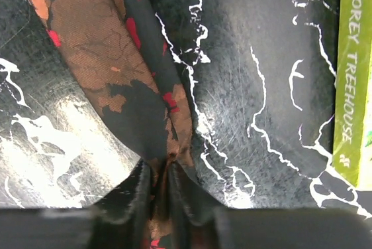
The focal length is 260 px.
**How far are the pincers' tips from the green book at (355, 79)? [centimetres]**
10.5 centimetres

